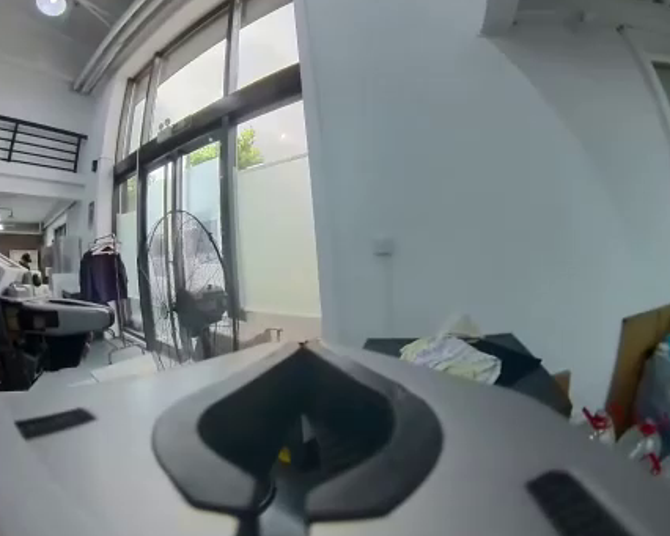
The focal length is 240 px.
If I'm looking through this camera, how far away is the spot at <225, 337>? approx. 59.1 in
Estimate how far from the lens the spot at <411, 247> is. approx. 46.8 in
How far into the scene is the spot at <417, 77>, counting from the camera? approx. 40.4 in
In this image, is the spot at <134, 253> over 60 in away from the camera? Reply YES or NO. YES
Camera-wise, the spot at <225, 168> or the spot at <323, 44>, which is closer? the spot at <323, 44>
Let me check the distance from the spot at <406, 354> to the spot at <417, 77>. approx. 53.1 in
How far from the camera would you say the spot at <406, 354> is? approx. 31.2 in
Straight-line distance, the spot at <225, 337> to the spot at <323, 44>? approx. 82.4 in
